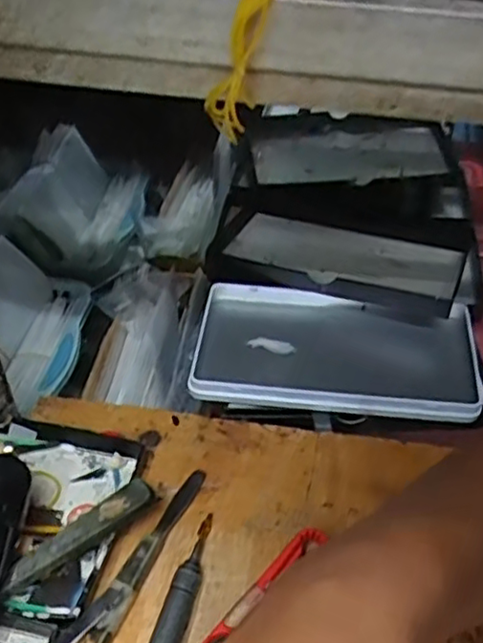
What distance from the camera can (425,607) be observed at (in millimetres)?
195

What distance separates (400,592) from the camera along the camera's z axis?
0.193m

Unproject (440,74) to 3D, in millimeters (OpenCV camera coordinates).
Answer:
(72, -89, 250)

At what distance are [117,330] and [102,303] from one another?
3.0 cm

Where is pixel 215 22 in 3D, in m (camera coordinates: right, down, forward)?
(-0.009, -0.106, 0.250)

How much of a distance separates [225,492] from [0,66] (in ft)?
0.743

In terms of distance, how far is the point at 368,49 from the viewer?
249 millimetres

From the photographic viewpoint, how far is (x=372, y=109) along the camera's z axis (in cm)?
26.8

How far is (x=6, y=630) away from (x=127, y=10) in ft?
0.868

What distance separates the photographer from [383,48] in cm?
24.7

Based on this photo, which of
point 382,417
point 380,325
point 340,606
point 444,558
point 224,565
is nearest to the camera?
point 340,606

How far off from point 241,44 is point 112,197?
1.656 ft

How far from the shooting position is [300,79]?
0.261 metres

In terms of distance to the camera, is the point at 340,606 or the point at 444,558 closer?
the point at 340,606

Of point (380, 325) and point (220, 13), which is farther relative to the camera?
point (380, 325)

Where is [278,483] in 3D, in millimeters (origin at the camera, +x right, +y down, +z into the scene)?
(21, 90, 362)

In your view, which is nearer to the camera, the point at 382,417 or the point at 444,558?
the point at 444,558

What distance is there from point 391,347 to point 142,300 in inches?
9.07

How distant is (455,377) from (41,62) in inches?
12.12

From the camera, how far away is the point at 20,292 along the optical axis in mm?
605

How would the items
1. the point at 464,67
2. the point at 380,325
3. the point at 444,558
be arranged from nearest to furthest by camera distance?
the point at 444,558 → the point at 464,67 → the point at 380,325

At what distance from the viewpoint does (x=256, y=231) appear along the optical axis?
540 millimetres

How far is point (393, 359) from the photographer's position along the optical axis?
0.468 m
